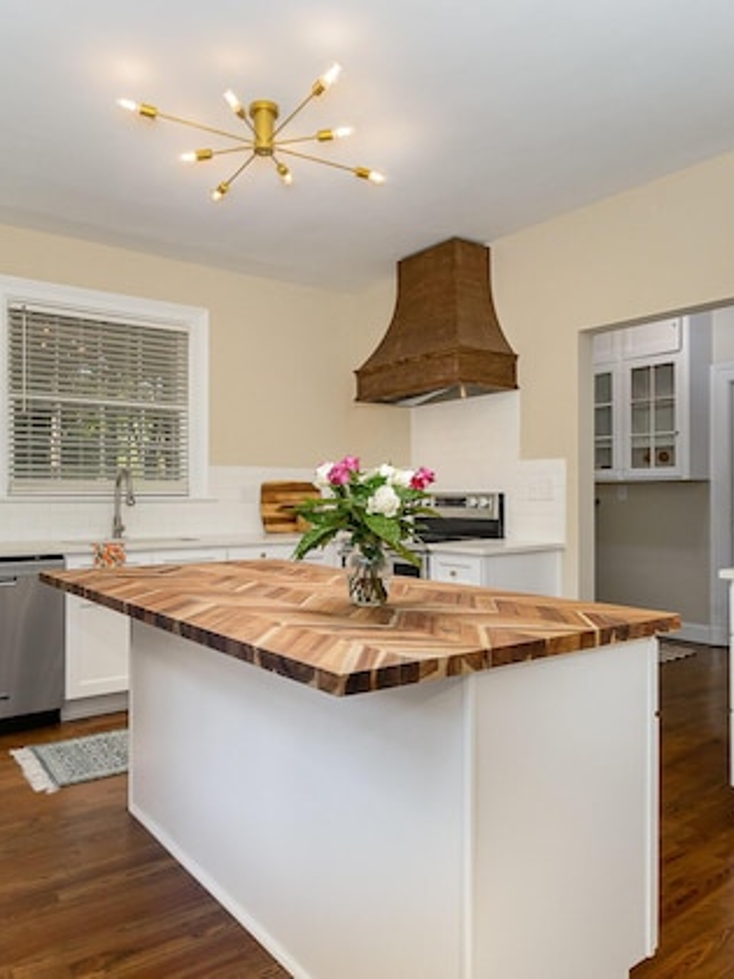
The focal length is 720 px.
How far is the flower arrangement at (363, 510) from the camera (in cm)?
170.9
